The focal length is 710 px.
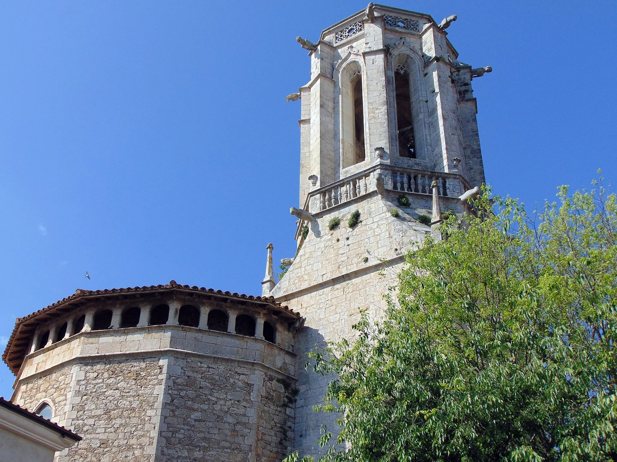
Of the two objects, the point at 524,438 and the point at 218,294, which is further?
the point at 218,294

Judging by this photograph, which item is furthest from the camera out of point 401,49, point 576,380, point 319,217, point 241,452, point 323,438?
point 401,49

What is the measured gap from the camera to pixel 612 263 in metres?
10.9

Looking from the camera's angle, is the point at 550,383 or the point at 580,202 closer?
the point at 550,383

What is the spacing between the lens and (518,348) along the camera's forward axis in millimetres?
10594

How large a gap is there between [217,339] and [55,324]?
3840 millimetres

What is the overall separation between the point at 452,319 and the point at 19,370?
10642 millimetres

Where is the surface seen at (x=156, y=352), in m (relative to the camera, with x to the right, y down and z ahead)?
(-3.16, 2.53, 14.66)

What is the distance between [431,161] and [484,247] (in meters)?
8.31

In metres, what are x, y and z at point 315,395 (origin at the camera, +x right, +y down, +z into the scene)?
(0.16, 3.62, 15.55)

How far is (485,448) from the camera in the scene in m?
10.1

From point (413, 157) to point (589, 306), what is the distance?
13.6m

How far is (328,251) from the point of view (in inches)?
708

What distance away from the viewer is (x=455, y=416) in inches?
400

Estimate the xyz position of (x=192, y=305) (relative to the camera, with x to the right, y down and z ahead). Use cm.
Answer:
(-254, 163, 1556)

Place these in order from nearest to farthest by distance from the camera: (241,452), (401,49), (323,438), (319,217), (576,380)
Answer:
(576,380) < (323,438) < (241,452) < (319,217) < (401,49)

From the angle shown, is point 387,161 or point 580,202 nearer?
point 580,202

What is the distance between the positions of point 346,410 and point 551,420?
5375 millimetres

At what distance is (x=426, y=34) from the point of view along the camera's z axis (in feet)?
76.8

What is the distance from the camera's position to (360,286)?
1653cm

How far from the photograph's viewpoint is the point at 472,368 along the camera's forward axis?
10727 mm

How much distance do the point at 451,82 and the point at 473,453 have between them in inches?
586

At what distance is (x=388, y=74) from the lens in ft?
72.6
